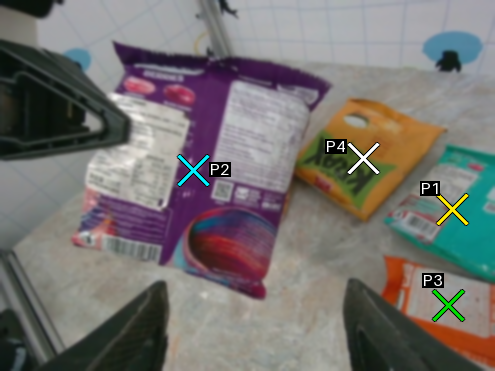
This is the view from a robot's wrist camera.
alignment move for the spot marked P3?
Right 17.6 centimeters; down 14.3 centimeters.
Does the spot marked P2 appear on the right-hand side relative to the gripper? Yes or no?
No.
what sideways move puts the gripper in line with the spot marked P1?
Right 21.5 centimeters.
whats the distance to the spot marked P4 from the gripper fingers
36.7 centimeters.
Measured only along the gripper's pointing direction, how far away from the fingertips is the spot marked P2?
9.3 centimeters.
